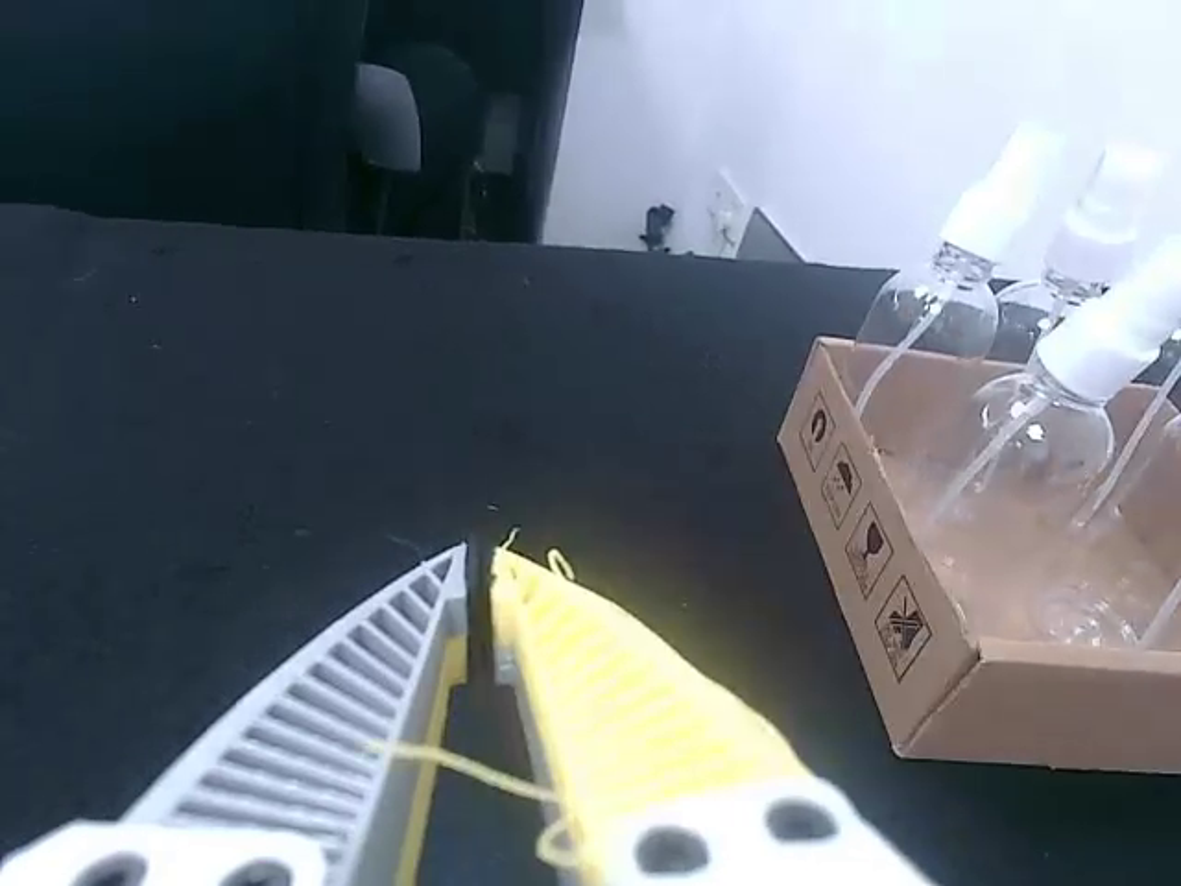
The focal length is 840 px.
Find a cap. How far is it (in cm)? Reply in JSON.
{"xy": [999, 203], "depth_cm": 25.4}
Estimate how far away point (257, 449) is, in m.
0.313
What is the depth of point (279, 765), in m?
0.084
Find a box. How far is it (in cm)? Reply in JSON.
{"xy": [962, 693], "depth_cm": 23.5}
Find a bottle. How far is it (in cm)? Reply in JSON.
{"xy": [1093, 244], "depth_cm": 26.1}
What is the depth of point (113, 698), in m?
0.229
